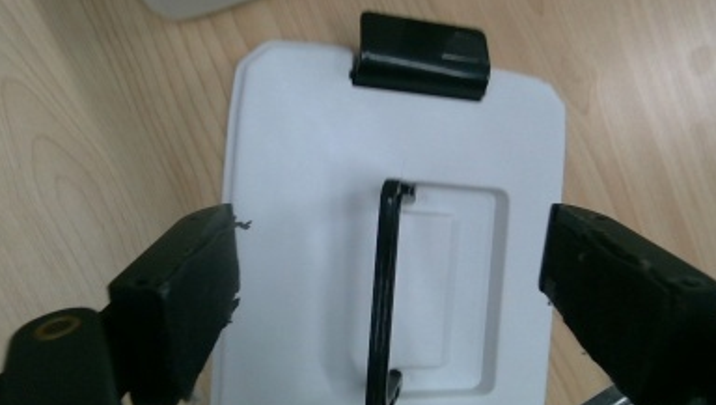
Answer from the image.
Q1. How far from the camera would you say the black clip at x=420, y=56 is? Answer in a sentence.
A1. The distance between the camera and the black clip at x=420, y=56 comes out to 7.5 inches.

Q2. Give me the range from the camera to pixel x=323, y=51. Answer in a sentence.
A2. Pixel x=323, y=51 has a depth from the camera of 7.6 inches.

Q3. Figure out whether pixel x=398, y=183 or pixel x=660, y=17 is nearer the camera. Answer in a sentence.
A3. The nearer to the camera, of pixel x=660, y=17 and pixel x=398, y=183, is pixel x=398, y=183.

